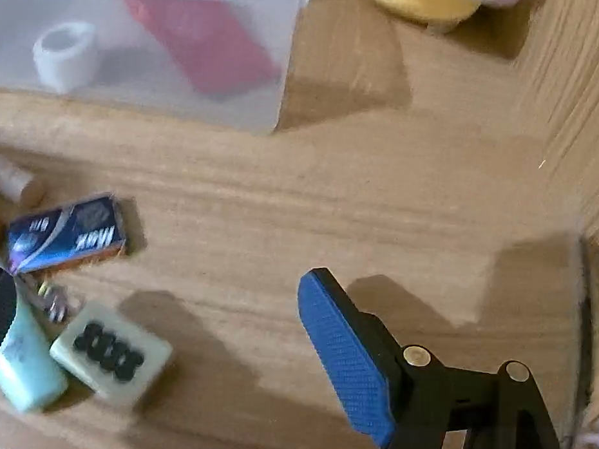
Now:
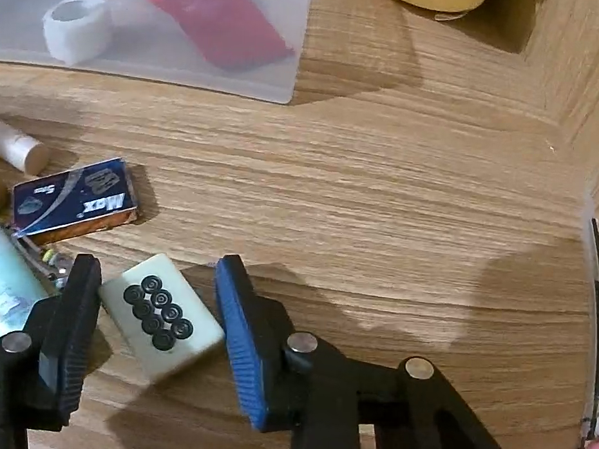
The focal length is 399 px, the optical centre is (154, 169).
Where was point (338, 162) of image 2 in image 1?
[321, 190]
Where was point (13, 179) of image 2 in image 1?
[9, 213]
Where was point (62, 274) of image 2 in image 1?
[54, 307]
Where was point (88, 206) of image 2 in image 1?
[80, 241]
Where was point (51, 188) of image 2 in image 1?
[45, 223]
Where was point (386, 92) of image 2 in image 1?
[373, 113]
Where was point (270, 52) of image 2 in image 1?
[256, 78]
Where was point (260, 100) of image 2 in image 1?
[246, 128]
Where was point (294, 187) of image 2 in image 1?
[277, 217]
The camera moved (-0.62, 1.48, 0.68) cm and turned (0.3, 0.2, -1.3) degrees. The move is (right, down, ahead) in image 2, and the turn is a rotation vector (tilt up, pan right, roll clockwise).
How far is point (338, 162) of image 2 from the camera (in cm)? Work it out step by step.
Match in image 1: (321, 190)
Lens distortion: too large to triangulate
Depth ~ 15.8 cm
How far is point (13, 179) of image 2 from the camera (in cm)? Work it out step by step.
Match in image 1: (9, 213)
Lens distortion: too large to triangulate
Depth ~ 17.0 cm
